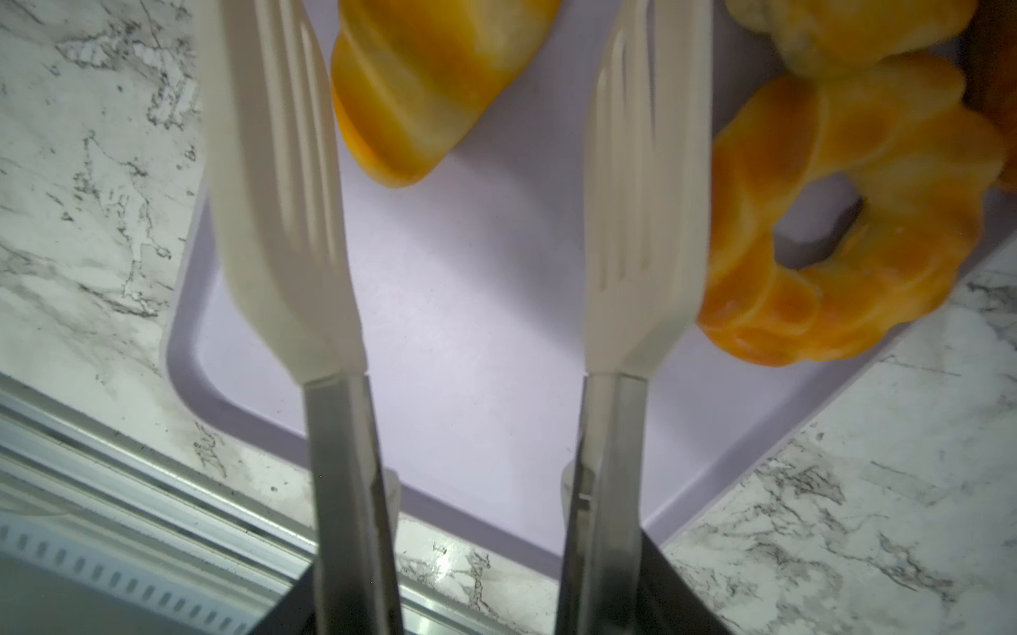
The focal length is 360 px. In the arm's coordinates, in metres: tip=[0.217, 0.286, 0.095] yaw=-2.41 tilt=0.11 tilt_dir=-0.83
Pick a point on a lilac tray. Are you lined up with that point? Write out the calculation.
Lilac tray: pixel (464, 245)
Where the gripper would land: (489, 357)
Error right in the picture ≈ -0.010 m
Error up in the picture ≈ 0.050 m
Picture right, in the arm's axes = (cos(yaw), sin(yaw)) = (cos(-2.41), sin(-2.41)) = (-0.744, -0.668)
Picture up, in the arm's axes = (-sin(yaw), cos(yaw)) = (0.668, -0.744)
Move = error right * picture right + error up * picture up = -0.010 * (-0.744, -0.668) + 0.050 * (0.668, -0.744) = (0.041, -0.031) m
New position = tip + move = (0.217, 0.286) + (0.041, -0.031) = (0.258, 0.255) m
Distance to move = sqrt(0.041^2 + (-0.031)^2) = 0.051 m
Lined up (within 0.02 m)? 0.051 >= 0.02, so no
